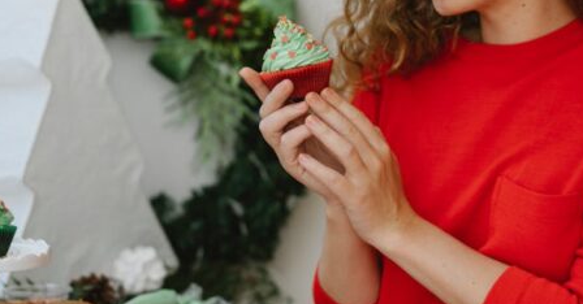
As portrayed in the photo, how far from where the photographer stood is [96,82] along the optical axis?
2457 mm

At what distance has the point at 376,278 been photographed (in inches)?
64.8

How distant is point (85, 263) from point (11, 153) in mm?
299

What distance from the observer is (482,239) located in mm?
1534

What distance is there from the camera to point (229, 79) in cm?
271

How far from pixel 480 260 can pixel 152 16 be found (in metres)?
1.43

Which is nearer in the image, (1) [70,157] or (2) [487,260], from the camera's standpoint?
(2) [487,260]

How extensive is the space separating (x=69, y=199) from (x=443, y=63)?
0.97m

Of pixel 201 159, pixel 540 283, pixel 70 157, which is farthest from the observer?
pixel 201 159

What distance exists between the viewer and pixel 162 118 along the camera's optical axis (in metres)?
2.82

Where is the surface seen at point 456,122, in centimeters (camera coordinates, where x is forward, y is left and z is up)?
(159, -22, 4)

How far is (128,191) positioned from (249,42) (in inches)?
17.7

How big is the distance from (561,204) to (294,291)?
1545 millimetres

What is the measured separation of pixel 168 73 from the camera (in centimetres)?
272

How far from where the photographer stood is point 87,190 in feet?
7.91

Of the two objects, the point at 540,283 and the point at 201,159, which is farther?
the point at 201,159

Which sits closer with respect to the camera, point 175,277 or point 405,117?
point 405,117

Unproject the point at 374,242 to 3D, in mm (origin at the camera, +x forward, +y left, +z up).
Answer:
(1455, -100, -110)

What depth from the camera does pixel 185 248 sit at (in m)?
2.72

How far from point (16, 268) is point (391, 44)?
62cm

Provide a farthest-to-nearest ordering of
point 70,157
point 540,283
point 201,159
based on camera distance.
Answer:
point 201,159 → point 70,157 → point 540,283

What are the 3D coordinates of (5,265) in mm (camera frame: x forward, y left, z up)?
(1704, 402, -160)

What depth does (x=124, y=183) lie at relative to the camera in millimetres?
2505
